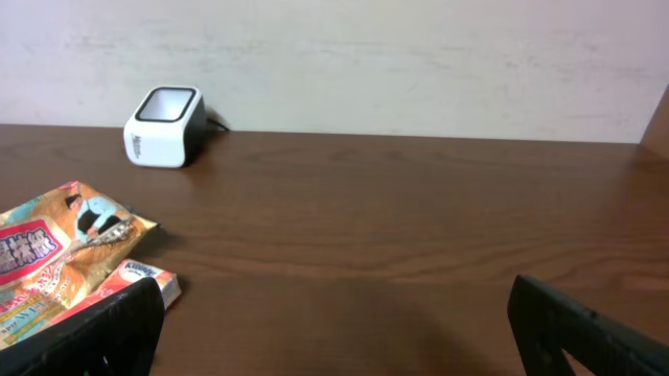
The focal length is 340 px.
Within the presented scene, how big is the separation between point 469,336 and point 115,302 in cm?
26.2

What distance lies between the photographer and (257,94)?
0.56 metres

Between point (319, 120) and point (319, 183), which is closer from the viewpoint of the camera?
point (319, 183)

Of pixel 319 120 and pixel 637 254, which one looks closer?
pixel 637 254

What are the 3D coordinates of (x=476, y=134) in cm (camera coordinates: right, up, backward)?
(25.4, 9.2, -59.3)

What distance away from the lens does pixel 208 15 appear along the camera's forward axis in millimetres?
505

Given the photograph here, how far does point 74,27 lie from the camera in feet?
1.73

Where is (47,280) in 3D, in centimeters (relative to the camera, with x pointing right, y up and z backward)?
(-22.9, -7.6, -27.1)

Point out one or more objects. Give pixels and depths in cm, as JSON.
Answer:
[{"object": "pale wall", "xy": [419, 52], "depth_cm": 52.5}]

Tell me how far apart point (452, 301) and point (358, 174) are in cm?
22.8

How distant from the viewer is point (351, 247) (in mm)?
351

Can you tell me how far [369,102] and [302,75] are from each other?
119mm

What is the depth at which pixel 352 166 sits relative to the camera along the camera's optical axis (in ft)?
1.63

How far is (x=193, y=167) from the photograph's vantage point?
48.5cm

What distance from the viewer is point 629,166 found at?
1.701ft

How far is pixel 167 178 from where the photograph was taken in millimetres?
462

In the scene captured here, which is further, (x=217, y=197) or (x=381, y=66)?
(x=381, y=66)

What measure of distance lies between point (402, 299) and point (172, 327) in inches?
7.48
